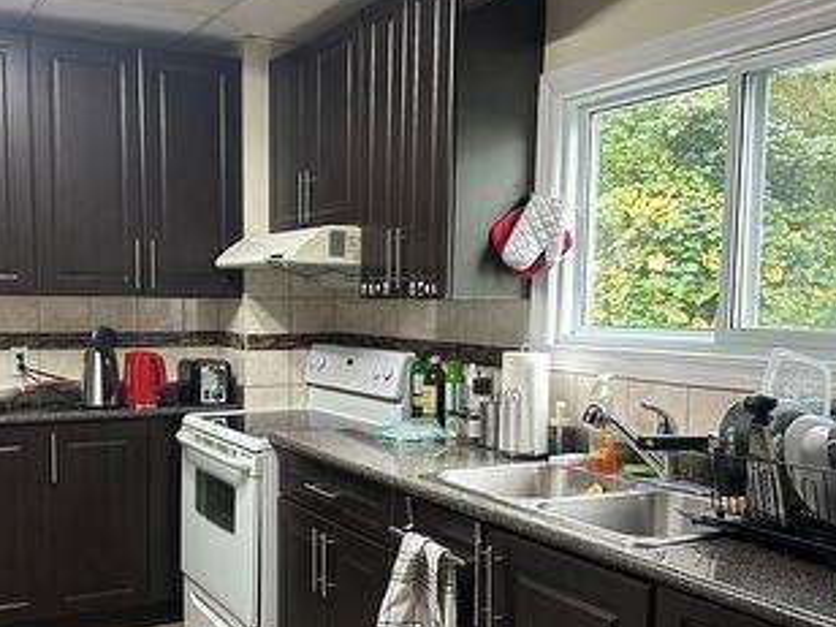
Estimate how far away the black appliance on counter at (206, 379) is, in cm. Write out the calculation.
Opposite edges: (176, 382), (235, 382)
Actual span ≈ 25.9 cm
Span in pixels = 235 − 176 = 59 px
Focal length ≈ 930 px
Distance from the camera = focal length × actual span / span in pixels = 930 × 25.9 / 59 = 408.3 cm
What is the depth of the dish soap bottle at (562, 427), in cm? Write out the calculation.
Opposite edges: (563, 400), (562, 454)
Actual span ≈ 16.2 cm
Span in pixels = √((563 − 562)² + (454 − 400)²) = 54 px
Distance from the camera = focal length × actual span / span in pixels = 930 × 16.2 / 54 = 279.0 cm
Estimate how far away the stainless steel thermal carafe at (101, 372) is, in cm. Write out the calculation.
Opposite edges: (101, 326), (101, 408)
Actual span ≈ 34.5 cm
Span in pixels = 408 − 326 = 82 px
Distance from the camera = focal length × actual span / span in pixels = 930 × 34.5 / 82 = 391.3 cm
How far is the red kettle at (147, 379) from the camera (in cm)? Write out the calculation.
Opposite edges: (141, 349), (141, 410)
Actual span ≈ 26.0 cm
Span in pixels = 410 − 349 = 61 px
Distance from the camera = focal length × actual span / span in pixels = 930 × 26.0 / 61 = 396.4 cm
